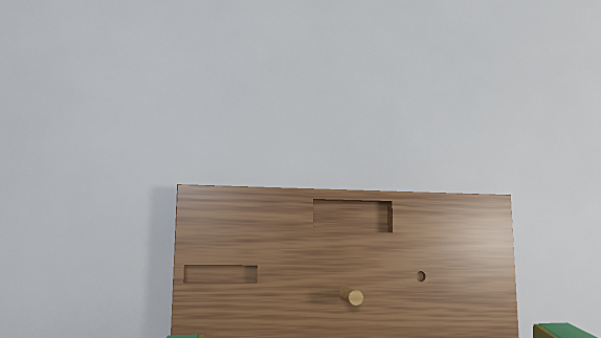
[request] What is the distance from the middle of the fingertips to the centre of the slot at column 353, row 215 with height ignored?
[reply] Roughly 57 millimetres
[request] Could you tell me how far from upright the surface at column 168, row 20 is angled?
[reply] Roughly 90°
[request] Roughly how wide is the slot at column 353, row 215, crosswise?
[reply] Roughly 18 millimetres
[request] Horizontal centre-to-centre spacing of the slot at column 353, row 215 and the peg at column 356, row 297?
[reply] Roughly 42 millimetres
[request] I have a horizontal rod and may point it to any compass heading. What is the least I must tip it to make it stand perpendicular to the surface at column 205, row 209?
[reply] Roughly 90°
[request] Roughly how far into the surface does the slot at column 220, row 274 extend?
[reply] Roughly 6 millimetres
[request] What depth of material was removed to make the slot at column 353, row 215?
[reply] Roughly 7 millimetres
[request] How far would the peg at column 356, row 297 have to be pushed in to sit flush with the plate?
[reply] Roughly 17 millimetres
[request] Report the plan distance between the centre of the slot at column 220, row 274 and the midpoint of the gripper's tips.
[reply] Roughly 49 millimetres
